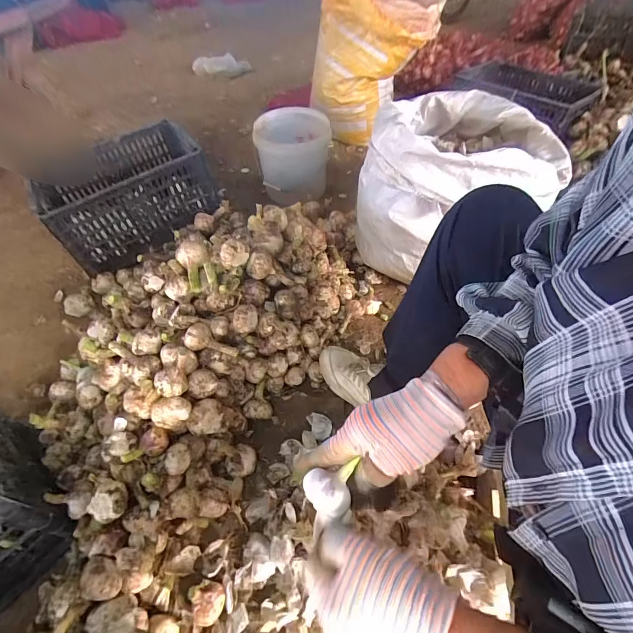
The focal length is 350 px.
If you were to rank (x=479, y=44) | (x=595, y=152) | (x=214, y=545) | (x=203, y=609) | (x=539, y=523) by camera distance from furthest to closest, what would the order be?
(x=479, y=44)
(x=595, y=152)
(x=214, y=545)
(x=203, y=609)
(x=539, y=523)

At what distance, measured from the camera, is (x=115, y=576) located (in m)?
0.520

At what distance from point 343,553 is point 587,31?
2381 mm

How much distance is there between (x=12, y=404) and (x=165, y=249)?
0.550 meters

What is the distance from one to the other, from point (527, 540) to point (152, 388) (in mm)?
524

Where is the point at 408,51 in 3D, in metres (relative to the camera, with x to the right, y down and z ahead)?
(0.357, -1.024, 1.356)

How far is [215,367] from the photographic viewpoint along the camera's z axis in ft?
2.081

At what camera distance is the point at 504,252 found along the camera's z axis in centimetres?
45.1

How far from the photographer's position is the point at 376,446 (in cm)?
30.8

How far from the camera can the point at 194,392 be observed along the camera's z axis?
60.1 cm

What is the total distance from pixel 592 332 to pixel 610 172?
105 millimetres

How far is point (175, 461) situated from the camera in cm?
56.5

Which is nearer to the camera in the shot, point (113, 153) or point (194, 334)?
point (194, 334)

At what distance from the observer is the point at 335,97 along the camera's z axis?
152.5 centimetres

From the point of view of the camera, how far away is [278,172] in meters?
1.294

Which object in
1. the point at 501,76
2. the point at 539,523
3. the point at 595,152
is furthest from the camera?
the point at 501,76

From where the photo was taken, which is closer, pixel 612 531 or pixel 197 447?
pixel 612 531

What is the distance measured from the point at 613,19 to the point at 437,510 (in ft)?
7.668

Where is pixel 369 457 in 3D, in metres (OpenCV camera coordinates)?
(0.048, 0.127, 0.315)

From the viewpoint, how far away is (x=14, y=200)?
1471 mm

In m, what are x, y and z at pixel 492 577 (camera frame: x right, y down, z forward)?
(0.253, 0.376, 0.504)

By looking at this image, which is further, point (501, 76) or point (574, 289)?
point (501, 76)

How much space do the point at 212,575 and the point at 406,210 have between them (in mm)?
774
